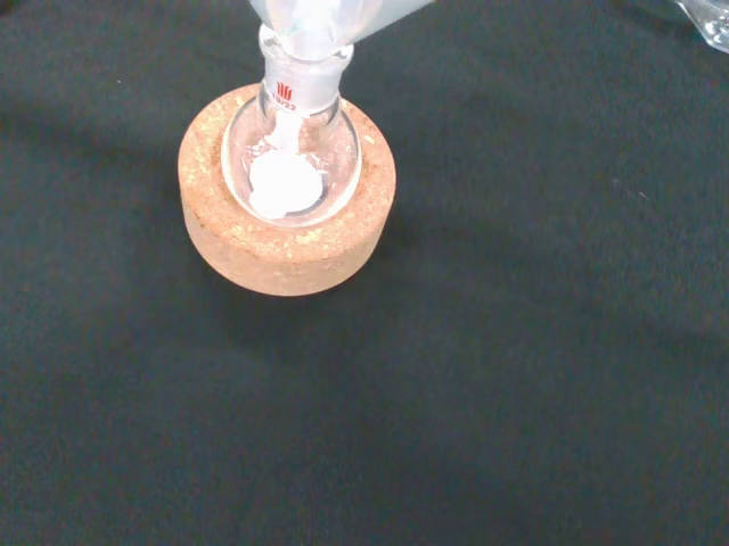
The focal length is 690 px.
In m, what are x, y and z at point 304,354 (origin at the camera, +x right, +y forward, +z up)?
(-0.023, 0.253, -0.029)

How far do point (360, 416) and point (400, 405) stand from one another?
0.051 ft

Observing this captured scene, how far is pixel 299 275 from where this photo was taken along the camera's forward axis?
0.810 feet

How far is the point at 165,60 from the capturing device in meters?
0.300

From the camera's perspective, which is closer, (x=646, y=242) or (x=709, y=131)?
(x=646, y=242)

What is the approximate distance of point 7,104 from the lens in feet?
0.908

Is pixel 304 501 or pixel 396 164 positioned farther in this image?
pixel 396 164

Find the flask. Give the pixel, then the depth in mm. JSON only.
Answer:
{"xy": [293, 159], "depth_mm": 232}

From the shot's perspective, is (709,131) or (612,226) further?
(709,131)

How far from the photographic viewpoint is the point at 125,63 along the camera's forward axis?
296 mm

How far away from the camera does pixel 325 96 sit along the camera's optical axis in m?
0.209

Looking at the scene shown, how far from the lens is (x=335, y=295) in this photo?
266 millimetres

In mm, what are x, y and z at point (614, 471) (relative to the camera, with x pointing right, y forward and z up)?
(90, 256, -72)

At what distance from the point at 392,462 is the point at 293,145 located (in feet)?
0.373

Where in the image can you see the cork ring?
(287, 239)

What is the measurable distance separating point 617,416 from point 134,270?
0.619ft

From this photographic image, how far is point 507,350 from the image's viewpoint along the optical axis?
0.269m

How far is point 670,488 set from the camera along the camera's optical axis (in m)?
0.257

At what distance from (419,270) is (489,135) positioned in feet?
0.260
